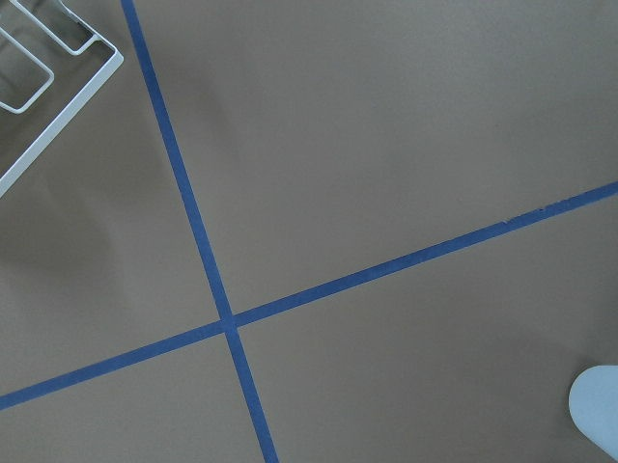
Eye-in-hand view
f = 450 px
Input: From this vantage point, how far off is the point at [403, 397]? Round it.
Output: That's 34 centimeters.
Input: How much distance separates the camera from the point at [216, 207]? Round it.
Output: About 36 centimeters.
Input: Give me the range from the camera to the point at [329, 85]. Round it.
Output: 38 centimeters, roughly.
